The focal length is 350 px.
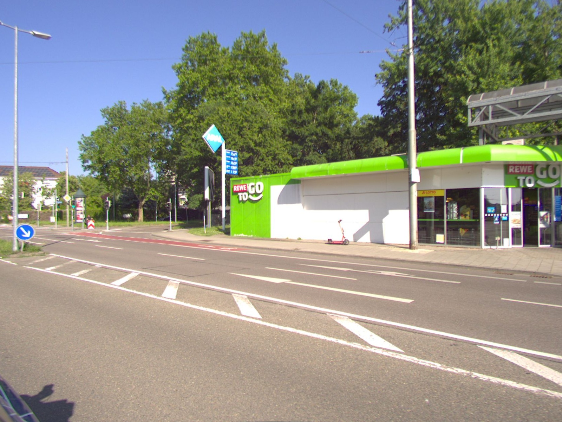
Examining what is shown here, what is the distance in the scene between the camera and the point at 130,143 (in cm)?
4947

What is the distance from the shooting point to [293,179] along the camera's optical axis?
20.0m

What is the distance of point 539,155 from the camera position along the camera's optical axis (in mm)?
13055

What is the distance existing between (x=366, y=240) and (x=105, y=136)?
153ft

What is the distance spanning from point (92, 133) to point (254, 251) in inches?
1860

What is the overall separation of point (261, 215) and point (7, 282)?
14701 mm

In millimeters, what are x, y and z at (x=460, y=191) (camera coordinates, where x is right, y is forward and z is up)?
(7445, 14654, 766)

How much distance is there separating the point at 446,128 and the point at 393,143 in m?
14.9

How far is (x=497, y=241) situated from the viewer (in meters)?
13.8

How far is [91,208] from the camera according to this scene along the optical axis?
70.2 metres

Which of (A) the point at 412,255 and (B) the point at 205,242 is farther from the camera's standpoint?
(B) the point at 205,242

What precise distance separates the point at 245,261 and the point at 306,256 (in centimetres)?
327

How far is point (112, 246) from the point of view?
17965mm

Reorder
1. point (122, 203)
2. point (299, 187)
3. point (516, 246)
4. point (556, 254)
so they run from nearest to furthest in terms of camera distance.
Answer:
point (556, 254)
point (516, 246)
point (299, 187)
point (122, 203)

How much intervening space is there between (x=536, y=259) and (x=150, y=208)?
7280cm

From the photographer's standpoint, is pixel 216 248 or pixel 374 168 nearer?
pixel 374 168

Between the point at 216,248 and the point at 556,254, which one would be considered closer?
the point at 556,254

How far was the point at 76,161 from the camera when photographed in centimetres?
5018

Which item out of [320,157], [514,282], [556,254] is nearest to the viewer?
[514,282]

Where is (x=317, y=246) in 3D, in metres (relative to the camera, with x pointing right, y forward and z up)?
(1.73, 16.83, -1.67)

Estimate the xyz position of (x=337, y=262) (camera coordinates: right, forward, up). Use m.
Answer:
(1.95, 12.13, -1.72)

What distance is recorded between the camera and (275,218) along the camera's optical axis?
818 inches

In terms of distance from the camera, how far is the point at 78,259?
39.9 feet
